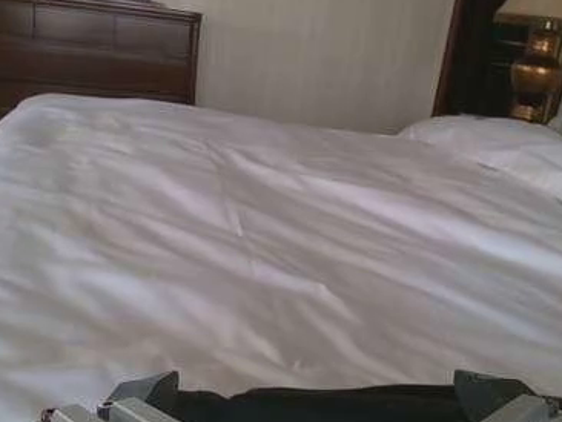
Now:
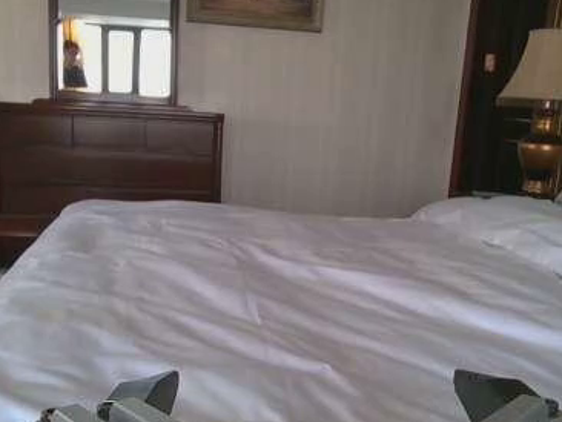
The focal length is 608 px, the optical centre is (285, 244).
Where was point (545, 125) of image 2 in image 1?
[543, 46]
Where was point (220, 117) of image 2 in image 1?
[197, 17]
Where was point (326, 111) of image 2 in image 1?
[310, 18]
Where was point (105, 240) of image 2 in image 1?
[65, 135]
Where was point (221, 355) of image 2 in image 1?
[198, 268]
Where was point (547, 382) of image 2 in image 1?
out of view
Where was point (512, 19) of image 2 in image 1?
out of view
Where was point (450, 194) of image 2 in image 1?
[435, 115]
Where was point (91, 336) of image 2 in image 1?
[42, 240]
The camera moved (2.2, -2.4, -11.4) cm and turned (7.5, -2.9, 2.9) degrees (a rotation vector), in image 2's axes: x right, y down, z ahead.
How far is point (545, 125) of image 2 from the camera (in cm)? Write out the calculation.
Match in image 1: (543, 46)
Lens distortion: small
With the camera's turn undone = (543, 46) rotated by (-7.5, 2.9, -2.9) degrees = (562, 114)
Parallax in x = 562 − 545 = 17 px
Pixels from centre = 562 − 285 = 277 px
Depth = (focal length × move right − pixels from centre × move ahead) / parallax = (608 × 2.2 − 277 × (-11.4)) / 17 = (1337.6 − (-3157.8)) / 17 = 4495.4 / 17 = 264.4 cm
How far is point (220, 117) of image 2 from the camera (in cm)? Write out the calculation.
Match in image 1: (197, 17)
Lens distortion: small
With the camera's turn undone = (197, 17) rotated by (-7.5, 2.9, -2.9) degrees = (222, 109)
Parallax in y = 109 − 117 = -8 px, too small to triangulate
Estimated depth ≈ 315.3 cm
